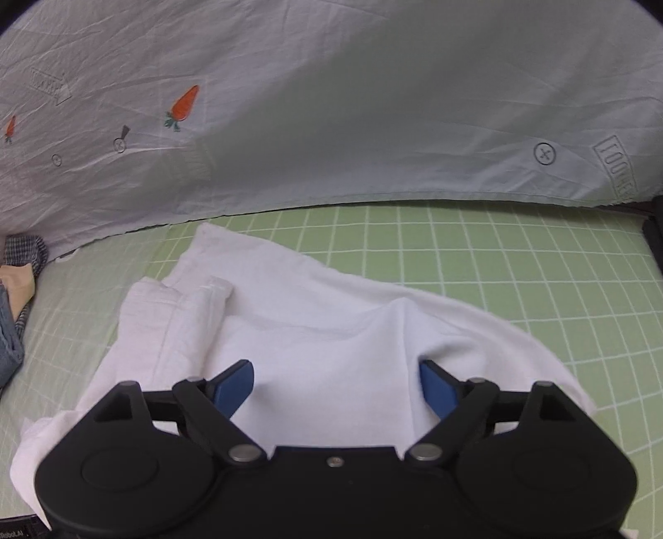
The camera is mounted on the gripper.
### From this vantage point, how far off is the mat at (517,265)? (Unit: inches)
Around 11.4 in

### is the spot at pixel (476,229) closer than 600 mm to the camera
Yep

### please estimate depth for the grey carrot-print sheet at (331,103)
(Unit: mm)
Around 296 mm

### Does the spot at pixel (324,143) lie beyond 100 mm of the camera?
Yep

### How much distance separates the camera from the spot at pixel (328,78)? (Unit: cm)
Around 27.1 cm

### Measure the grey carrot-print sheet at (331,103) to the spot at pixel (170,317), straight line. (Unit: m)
Around 0.271 m

